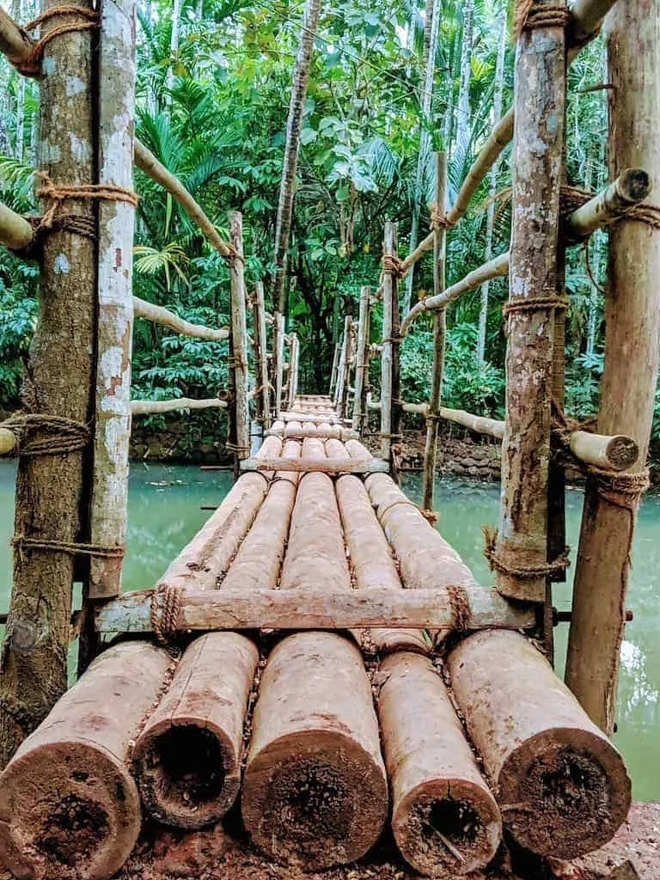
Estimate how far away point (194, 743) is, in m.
0.954
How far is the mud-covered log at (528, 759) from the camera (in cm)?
93.6
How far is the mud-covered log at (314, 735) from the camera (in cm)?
91.8
